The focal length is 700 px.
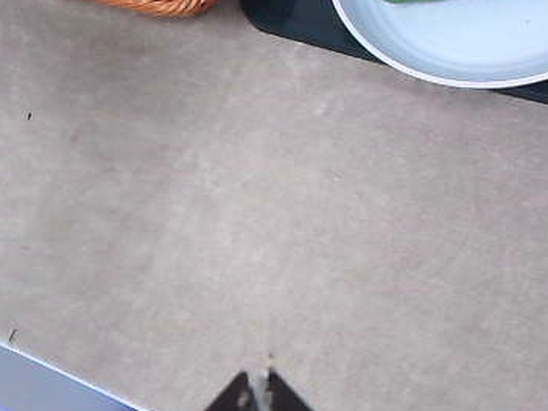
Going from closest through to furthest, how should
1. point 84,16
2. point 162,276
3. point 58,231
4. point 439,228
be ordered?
point 439,228 → point 162,276 → point 58,231 → point 84,16

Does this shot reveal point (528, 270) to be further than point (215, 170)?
No

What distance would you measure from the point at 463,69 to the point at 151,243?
21.7 cm

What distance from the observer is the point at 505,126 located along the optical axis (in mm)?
407

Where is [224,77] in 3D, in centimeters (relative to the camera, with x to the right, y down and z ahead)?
(-3.3, -8.5, 47.1)

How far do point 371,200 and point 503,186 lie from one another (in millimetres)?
73

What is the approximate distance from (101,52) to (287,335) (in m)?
0.25

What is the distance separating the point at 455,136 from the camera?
0.41 m

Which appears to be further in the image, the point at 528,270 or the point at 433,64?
the point at 433,64

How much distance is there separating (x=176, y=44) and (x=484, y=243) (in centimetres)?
24.7

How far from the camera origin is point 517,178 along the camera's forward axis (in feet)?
1.30

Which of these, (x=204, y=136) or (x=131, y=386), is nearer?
(x=131, y=386)

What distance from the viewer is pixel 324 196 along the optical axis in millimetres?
424

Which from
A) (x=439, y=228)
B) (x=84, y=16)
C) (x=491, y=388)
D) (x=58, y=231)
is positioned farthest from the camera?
(x=84, y=16)

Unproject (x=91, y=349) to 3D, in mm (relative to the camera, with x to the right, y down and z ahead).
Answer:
(-116, 91, 437)

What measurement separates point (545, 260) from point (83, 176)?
297 millimetres

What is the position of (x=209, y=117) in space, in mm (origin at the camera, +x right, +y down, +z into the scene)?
(-43, -58, 465)

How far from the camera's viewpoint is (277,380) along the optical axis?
127 millimetres

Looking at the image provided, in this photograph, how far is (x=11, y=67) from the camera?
0.53 metres

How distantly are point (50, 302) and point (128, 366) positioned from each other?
0.242 ft

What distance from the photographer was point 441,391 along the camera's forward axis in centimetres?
37.0

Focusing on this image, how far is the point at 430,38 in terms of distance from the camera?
433 millimetres

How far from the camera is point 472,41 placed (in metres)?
0.42
